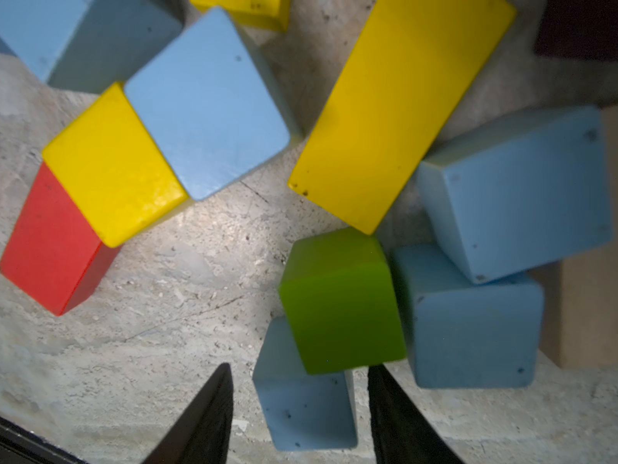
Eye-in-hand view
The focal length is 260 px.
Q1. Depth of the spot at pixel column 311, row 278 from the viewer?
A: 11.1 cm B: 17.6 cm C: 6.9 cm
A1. C: 6.9 cm

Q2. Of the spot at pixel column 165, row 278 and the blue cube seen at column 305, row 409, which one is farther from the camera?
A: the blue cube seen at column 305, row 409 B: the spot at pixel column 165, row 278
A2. B: the spot at pixel column 165, row 278

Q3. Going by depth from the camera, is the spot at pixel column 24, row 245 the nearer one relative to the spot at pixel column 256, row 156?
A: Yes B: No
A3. B: No

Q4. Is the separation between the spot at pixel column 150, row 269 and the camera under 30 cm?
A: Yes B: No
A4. A: Yes

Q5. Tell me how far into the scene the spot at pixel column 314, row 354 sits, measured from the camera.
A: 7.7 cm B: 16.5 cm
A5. A: 7.7 cm

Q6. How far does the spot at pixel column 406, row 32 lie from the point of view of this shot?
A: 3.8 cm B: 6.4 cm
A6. B: 6.4 cm

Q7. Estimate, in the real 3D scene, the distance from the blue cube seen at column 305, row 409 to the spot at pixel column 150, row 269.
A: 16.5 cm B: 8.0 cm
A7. B: 8.0 cm

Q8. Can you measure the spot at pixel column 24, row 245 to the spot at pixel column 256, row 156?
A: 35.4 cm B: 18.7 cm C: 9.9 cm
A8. C: 9.9 cm

